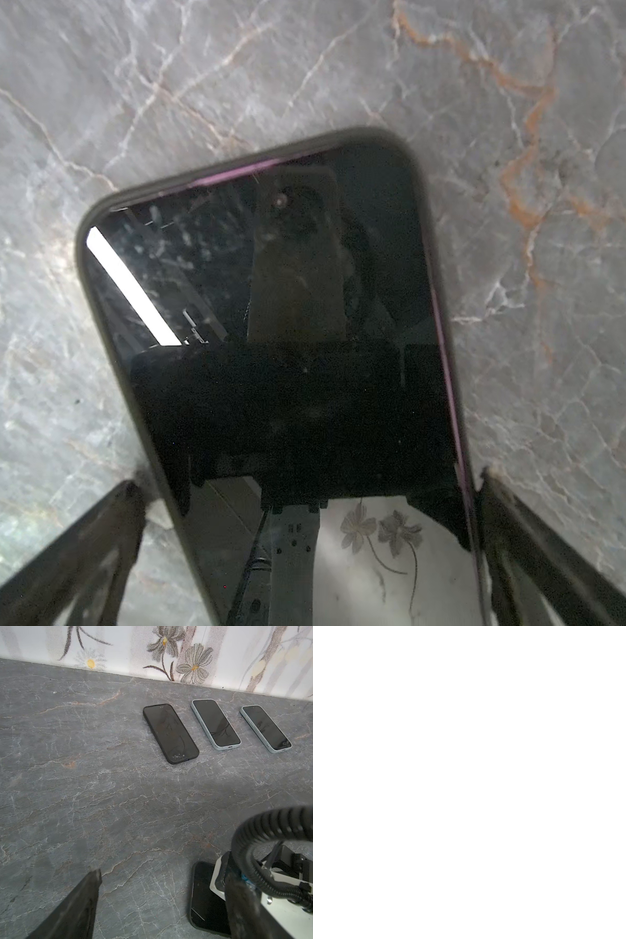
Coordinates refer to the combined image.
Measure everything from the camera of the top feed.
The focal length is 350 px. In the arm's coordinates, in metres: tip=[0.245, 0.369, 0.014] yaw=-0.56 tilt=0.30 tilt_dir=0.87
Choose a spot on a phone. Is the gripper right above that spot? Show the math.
Phone: at (263, 303)
Spot straight below the gripper: (302, 495)
Offset right in the image ≈ -0.009 m
Offset up in the image ≈ 0.051 m
Image right, in the arm's axes = (cos(yaw), sin(yaw)) = (cos(-0.56), sin(-0.56)) = (0.847, -0.531)
Image up, in the arm's axes = (-sin(yaw), cos(yaw)) = (0.531, 0.847)
Move = offset right × image right + offset up × image up = -0.009 × (0.847, -0.531) + 0.051 × (0.531, 0.847) = (0.019, 0.048) m
New position = tip + move = (0.245, 0.369) + (0.019, 0.048) = (0.264, 0.417) m
Distance to move = √(0.019² + 0.048²) = 0.052 m
Lined up (within 0.02 m)? 0.052 ≥ 0.02, so no
